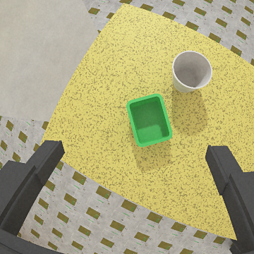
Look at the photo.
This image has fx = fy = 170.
Is distance camera to the cup located at (190, 71) smaller than 68 centimeters?
Yes.
Give me the range from the camera to the point at (162, 192). Use centimeters. Roughly is fine.
From the lens, the point at (162, 192) is about 40 centimeters away.
Of the point at (148, 241) and the bin located at (149, 120), which sits deeper in the scene?
Comparing how far the point at (148, 241) and the bin located at (149, 120) are from the camera, the farther is the point at (148, 241).
How far away from the viewer does the point at (110, 32) sit in centimeters? Roughly is fine.
From the look of it, the point at (110, 32) is 44 centimeters from the camera.
What's the camera's distance to the point at (180, 181) in centimeters? Roughly is fine.
Seen from the camera, the point at (180, 181) lies at a depth of 40 centimeters.
